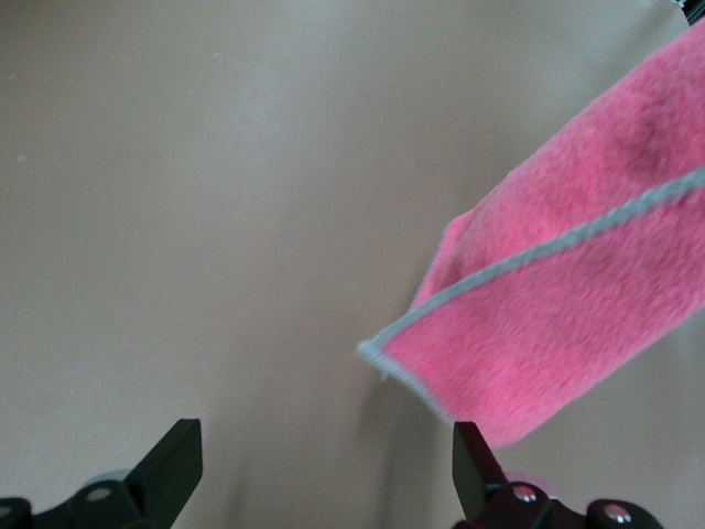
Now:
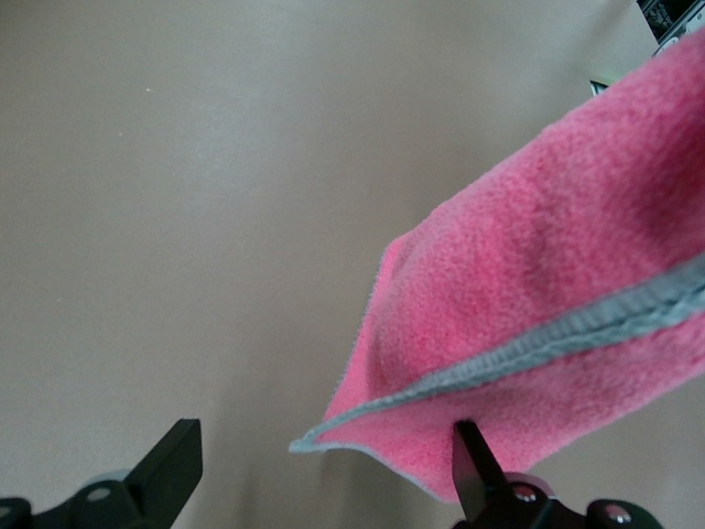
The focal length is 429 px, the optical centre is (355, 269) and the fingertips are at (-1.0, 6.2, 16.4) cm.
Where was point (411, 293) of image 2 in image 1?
[500, 209]
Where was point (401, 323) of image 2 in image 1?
[489, 233]
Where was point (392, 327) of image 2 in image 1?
[479, 241]
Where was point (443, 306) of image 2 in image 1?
[536, 210]
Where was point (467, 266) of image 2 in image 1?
[565, 171]
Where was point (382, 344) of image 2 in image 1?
[465, 259]
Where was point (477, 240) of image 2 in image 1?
[577, 148]
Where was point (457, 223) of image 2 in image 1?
[553, 144]
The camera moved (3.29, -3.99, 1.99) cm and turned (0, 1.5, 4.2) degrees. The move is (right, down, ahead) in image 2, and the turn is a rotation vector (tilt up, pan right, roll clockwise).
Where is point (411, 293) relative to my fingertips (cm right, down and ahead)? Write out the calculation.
Same point in image 1: (500, 209)
Lens distortion: small
With the camera's turn undone = (500, 209) rotated by (0, -1.5, -4.2) degrees = (483, 200)
Parallax in y = 200 - 293 = -93 px
Pixels from centre = 200 - 269 = -69 px
Depth = (focal length * move down - pixels from centre * move ahead) / parallax = (429 * (-3.99) - (-69) * 1.99) / (-93) = (-1711.71 - (-137.31)) / (-93) = -1574.4 / (-93) = 16.9 cm
Right of the camera = (x - centre x) * depth / focal length = (411 - 355) * 16.9 / 429 = 2.2 cm
Down from the camera = (y - centre y) * depth / focal length = (293 - 269) * 16.9 / 429 = 0.9 cm
Offset = (right, down, depth) - fingertips = (2.2, 0.9, 16.9) - (-1.0, 6.2, 16.4) = (3.2, -5.3, 0.5) cm
Between the fingers? no
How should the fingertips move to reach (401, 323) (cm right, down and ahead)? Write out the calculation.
Same point in image 1: (489, 233)
Lens distortion: small
With the camera's turn undone = (489, 233) rotated by (0, -1.5, -4.2) degrees = (474, 224)
Parallax in y = 224 - 323 = -99 px
Pixels from centre = 224 - 269 = -45 px
Depth = (focal length * move down - pixels from centre * move ahead) / parallax = (429 * (-3.99) - (-45) * 1.99) / (-99) = (-1711.71 - (-89.55)) / (-99) = -1622.16 / (-99) = 16.4 cm
Right of the camera = (x - centre x) * depth / focal length = (401 - 355) * 16.4 / 429 = 1.8 cm
Down from the camera = (y - centre y) * depth / focal length = (323 - 269) * 16.4 / 429 = 2.1 cm
Offset = (right, down, depth) - fingertips = (1.8, 2.1, 16.4) - (-1.0, 6.2, 16.4) = (2.8, -4.1, 0.0) cm
Between the fingers? no
